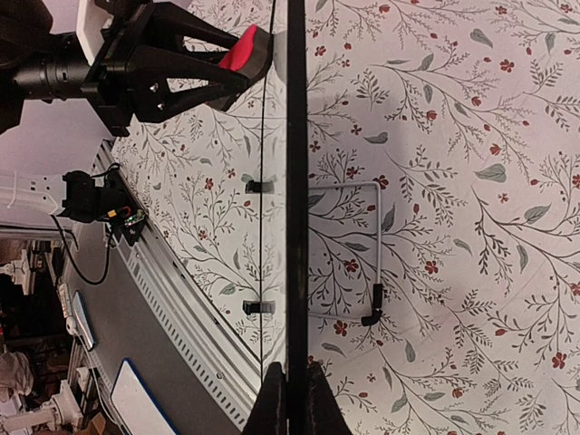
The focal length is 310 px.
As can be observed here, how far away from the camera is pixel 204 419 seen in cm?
43.5

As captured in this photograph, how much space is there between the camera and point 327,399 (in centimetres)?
6.9

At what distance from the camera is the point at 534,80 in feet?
0.775

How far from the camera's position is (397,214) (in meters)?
0.311

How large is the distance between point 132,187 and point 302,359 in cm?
59.8

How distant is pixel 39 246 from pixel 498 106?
1450 millimetres

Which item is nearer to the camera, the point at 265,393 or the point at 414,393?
the point at 265,393

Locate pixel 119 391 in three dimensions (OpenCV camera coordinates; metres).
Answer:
(-0.413, 0.419, 0.579)

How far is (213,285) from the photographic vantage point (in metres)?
0.435

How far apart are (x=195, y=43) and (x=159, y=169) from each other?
249 mm

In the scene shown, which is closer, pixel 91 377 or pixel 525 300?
pixel 525 300

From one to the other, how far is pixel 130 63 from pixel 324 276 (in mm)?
287

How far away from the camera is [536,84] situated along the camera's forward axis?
23.5 cm

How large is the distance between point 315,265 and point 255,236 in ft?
0.308

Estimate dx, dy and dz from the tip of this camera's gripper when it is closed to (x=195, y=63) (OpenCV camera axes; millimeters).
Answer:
(-63, -150, 82)

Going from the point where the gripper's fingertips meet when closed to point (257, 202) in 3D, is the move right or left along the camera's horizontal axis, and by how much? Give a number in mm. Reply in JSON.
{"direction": "left", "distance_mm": 45}

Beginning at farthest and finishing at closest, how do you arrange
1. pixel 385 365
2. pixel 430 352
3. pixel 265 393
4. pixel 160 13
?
pixel 385 365 → pixel 430 352 → pixel 160 13 → pixel 265 393

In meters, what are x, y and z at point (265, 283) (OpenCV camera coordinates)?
(-0.033, 0.084, 0.380)

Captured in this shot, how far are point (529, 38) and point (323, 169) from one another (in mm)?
298

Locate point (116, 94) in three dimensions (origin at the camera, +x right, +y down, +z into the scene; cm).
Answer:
(-11.7, -8.1, 17.3)

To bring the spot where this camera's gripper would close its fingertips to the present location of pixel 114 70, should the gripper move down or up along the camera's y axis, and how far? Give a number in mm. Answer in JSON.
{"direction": "up", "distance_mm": 143}

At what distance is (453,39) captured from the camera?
28.2 centimetres

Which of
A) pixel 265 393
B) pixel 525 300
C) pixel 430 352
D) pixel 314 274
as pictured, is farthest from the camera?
pixel 314 274

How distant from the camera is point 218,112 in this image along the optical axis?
1.494ft

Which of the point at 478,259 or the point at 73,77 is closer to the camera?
the point at 73,77

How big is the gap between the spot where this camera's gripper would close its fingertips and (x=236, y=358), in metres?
0.356

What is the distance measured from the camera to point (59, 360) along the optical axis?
2315 mm
